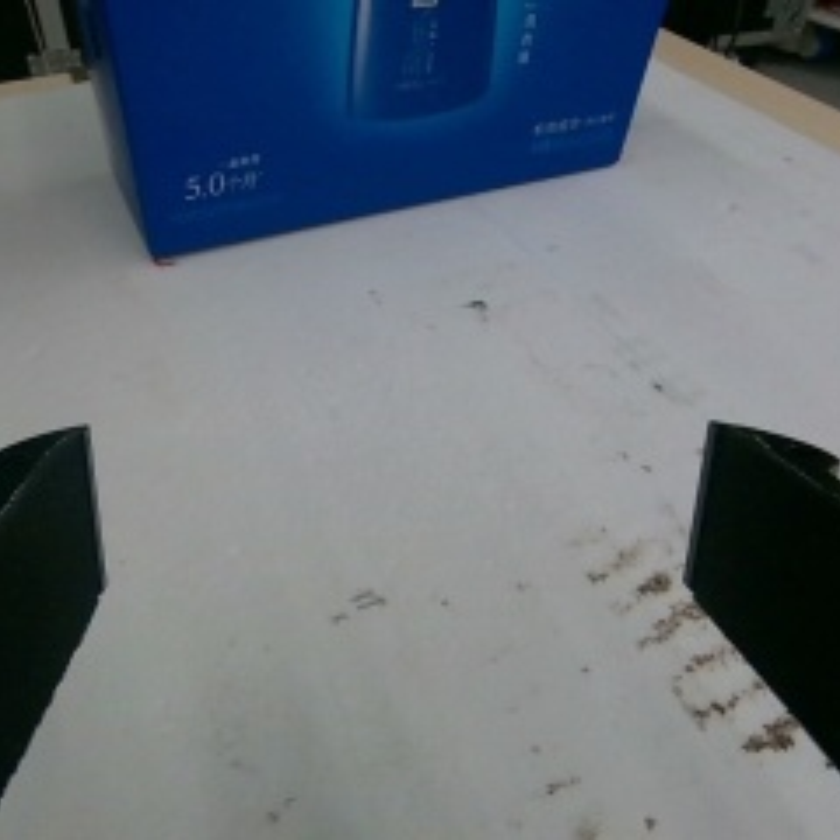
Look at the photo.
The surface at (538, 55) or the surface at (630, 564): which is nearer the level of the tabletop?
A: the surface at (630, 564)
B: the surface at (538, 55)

A

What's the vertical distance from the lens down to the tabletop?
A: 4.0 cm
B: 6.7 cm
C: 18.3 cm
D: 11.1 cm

C

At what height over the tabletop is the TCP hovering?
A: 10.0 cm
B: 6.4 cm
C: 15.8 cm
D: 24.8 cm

A

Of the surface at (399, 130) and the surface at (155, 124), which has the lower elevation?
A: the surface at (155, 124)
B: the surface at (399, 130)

B

